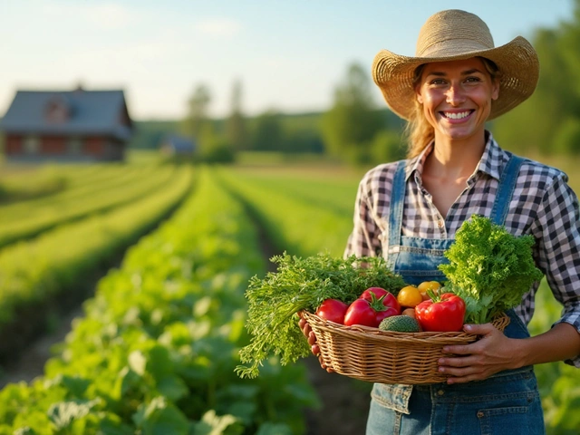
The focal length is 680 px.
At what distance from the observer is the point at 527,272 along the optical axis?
6.81ft

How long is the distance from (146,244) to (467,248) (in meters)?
8.87

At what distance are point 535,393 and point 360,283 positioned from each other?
2.30 feet

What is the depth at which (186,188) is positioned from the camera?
37500 mm

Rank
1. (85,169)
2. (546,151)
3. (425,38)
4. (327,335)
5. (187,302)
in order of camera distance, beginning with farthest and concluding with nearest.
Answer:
(546,151) > (85,169) > (187,302) > (425,38) > (327,335)

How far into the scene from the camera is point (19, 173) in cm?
3456

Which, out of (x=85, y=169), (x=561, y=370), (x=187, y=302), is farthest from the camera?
(x=85, y=169)

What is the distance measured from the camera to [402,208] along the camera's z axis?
8.20 ft

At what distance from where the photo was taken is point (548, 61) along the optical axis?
4747cm

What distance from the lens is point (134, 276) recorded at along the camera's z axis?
24.0ft

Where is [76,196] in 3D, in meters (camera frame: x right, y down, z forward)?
(-8.82, -0.88, 28.09)

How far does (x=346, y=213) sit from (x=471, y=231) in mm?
17429

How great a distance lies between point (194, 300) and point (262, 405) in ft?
5.38

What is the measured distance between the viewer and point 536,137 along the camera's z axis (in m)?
48.1

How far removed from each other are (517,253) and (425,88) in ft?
2.32

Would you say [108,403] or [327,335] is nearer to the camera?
[327,335]

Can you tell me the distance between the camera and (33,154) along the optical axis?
47094 mm

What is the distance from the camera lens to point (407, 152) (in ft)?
9.39

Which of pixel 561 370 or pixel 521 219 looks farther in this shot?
pixel 561 370

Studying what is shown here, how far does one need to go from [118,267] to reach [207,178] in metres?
35.6

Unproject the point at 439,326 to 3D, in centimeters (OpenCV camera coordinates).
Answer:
(43, 32, 197)

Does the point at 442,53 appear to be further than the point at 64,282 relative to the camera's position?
No

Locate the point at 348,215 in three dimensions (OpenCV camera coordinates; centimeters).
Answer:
(156, -6, 1812)
